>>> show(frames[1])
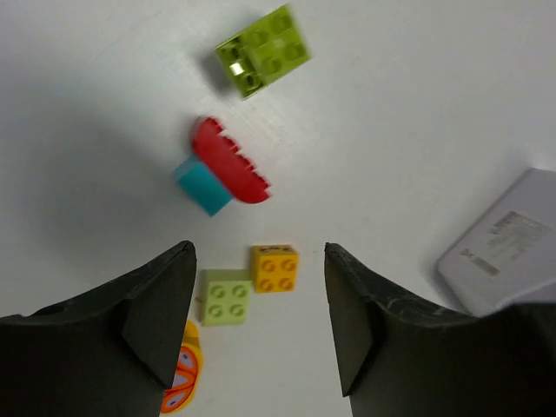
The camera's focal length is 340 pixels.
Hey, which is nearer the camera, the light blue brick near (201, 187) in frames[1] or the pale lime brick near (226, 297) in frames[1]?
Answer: The light blue brick
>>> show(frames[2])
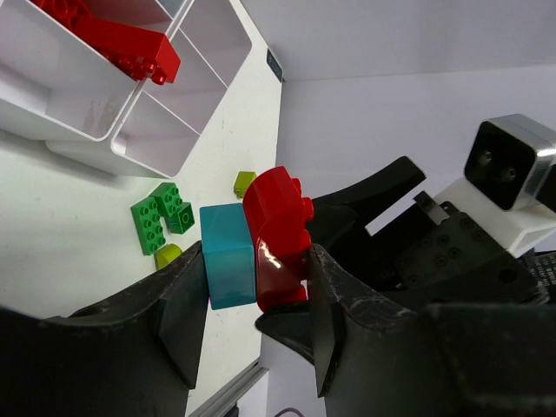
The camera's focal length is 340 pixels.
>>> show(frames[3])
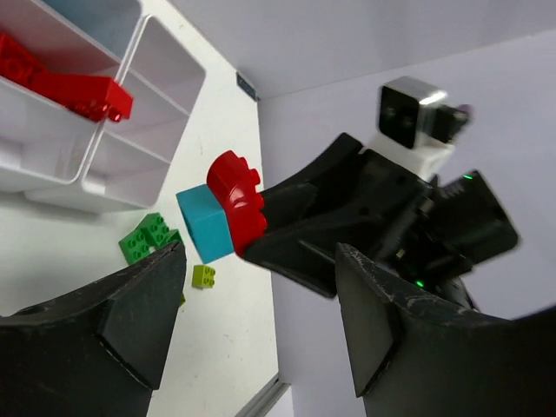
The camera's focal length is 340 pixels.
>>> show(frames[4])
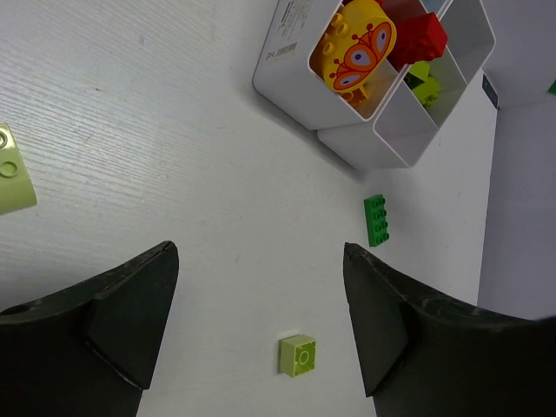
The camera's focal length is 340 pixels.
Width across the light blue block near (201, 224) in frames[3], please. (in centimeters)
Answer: 2.1 cm
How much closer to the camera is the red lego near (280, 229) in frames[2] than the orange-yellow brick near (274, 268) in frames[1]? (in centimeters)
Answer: 12.4 cm
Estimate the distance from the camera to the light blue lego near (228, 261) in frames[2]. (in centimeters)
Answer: 12.7 cm
